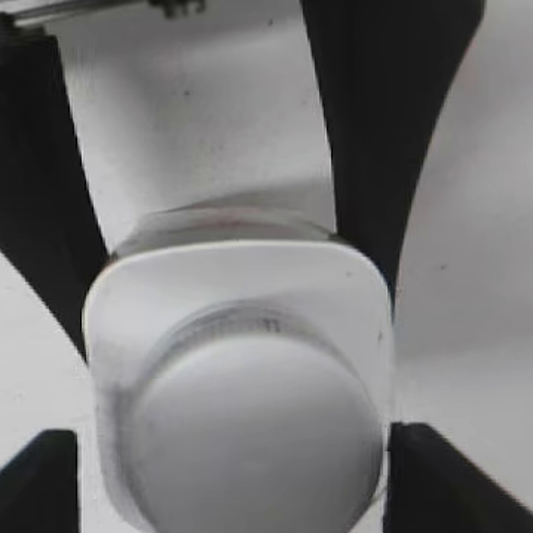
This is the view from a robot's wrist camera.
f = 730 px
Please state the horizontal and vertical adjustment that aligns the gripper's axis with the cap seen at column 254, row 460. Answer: Roughly 0.2 cm to the right and 1.6 cm up.
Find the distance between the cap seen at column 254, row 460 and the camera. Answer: About 9.9 cm from the camera.
